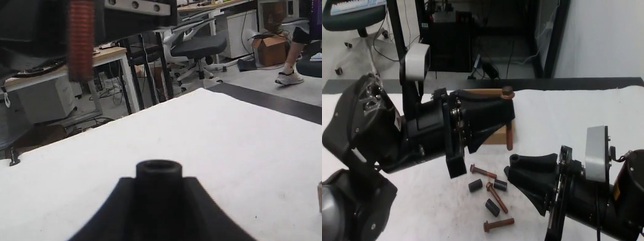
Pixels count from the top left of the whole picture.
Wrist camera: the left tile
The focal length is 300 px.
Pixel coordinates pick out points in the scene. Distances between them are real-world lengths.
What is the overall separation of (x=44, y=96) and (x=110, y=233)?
303.8cm

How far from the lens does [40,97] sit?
2891 millimetres

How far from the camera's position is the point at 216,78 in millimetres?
3008

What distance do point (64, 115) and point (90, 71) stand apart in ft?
9.946

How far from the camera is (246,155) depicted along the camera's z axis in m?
0.504

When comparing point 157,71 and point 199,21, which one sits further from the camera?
point 199,21

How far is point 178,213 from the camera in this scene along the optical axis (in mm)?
108

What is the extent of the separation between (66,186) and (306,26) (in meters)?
2.089

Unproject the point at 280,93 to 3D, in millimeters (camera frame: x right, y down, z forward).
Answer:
(990, -228, 2519)

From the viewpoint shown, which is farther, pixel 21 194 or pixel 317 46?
pixel 317 46

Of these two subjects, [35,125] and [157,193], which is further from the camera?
[35,125]

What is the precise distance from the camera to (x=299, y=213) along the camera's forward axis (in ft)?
1.207

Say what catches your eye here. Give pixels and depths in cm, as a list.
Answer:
- short black cylindrical sleeve (158, 211): 10.5 cm

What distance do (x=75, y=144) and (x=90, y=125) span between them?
2.094 m

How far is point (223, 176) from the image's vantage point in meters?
0.464

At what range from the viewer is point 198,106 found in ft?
2.438

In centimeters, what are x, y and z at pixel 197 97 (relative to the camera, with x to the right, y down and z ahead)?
(9.7, -6.2, 80.4)

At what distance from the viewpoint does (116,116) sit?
9.182 ft
